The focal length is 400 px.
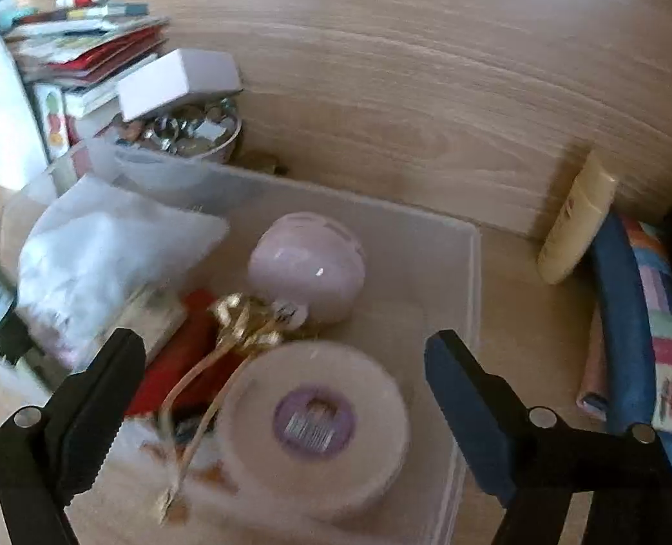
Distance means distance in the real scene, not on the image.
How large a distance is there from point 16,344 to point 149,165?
0.448ft

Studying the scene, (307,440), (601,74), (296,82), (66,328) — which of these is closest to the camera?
(307,440)

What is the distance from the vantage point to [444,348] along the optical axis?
10.2cm

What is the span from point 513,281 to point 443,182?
96mm

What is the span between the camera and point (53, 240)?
0.500ft

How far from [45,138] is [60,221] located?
154 mm

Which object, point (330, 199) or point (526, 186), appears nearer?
point (330, 199)

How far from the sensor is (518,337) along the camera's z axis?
244mm

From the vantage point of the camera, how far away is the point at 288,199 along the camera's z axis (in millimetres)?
213

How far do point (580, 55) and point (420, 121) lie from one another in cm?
13.3

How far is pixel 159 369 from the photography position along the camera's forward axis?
13.7 centimetres

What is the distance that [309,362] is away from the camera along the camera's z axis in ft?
0.48

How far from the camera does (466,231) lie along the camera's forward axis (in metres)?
0.20

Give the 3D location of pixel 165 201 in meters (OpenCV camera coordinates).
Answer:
(-0.110, -0.045, 0.238)

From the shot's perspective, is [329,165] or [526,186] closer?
[526,186]

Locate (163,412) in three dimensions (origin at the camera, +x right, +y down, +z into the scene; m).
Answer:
(-0.057, 0.049, 0.121)

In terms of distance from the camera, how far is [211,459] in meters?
0.12

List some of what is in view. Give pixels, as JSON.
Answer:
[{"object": "clear bin", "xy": [472, 293]}]
